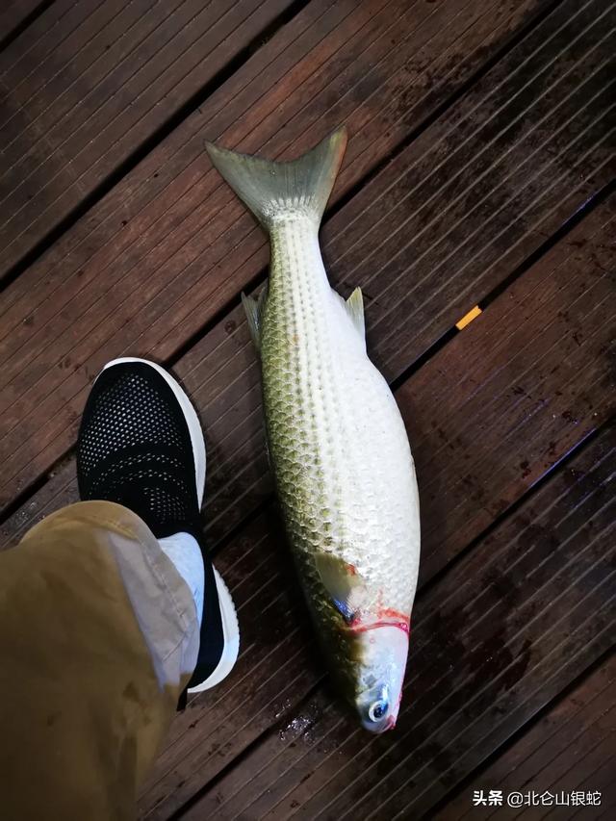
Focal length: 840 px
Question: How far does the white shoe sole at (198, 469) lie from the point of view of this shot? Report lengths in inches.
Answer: Depth: 29 inches.

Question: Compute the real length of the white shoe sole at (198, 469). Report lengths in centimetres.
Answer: Around 26 centimetres long.

